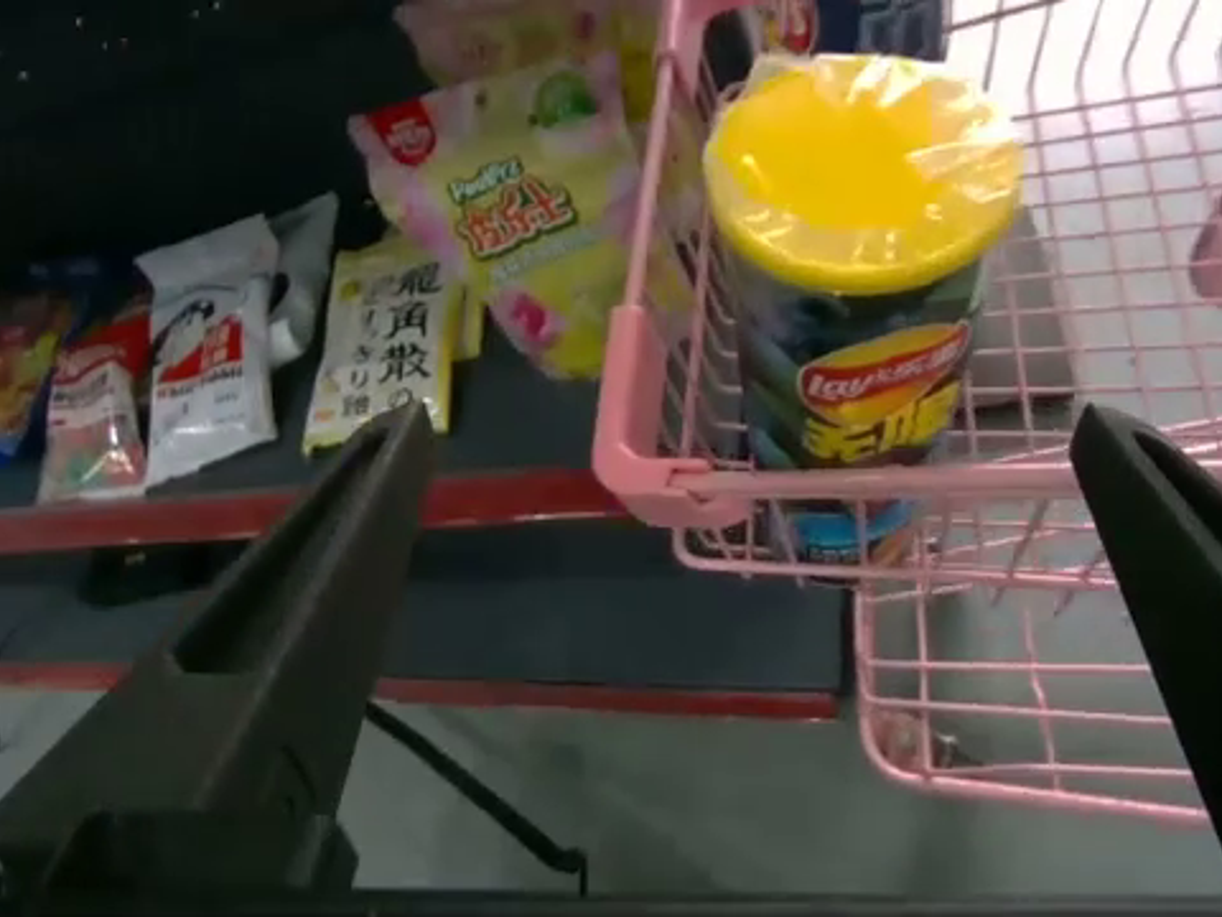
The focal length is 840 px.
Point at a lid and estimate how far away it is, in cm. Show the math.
Position in the image: (866, 151)
Edge pixels: (706, 175), (1019, 175)
Apparent span = 1019 − 706 = 313 px
True span ≈ 6.8 cm
Depth = focal length × true span ÷ apparent span = 840 × 6.8 ÷ 313 = 18.2 cm
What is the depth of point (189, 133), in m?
0.715
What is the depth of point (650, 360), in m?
0.301
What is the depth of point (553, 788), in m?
0.975
